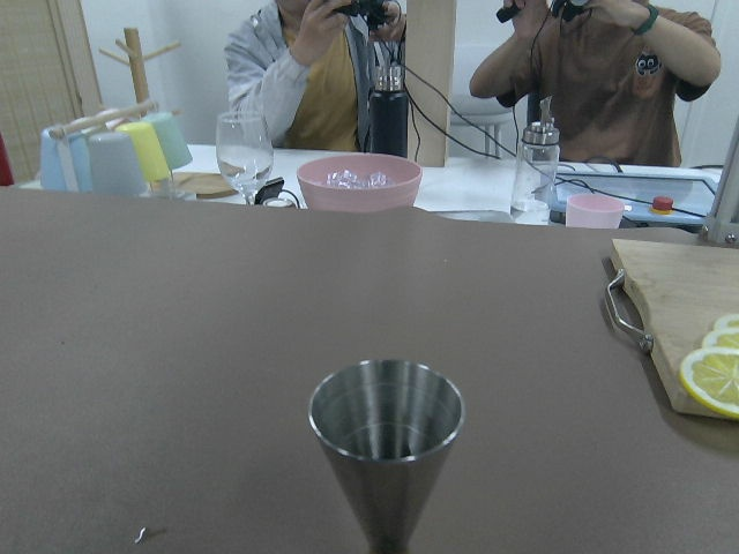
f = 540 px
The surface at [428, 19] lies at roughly 42.8 inches from the camera.
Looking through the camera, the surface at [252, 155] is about 28.4 inches away.
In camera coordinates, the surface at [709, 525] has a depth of 10.1 inches.
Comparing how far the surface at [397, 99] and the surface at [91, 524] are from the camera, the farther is the surface at [397, 99].
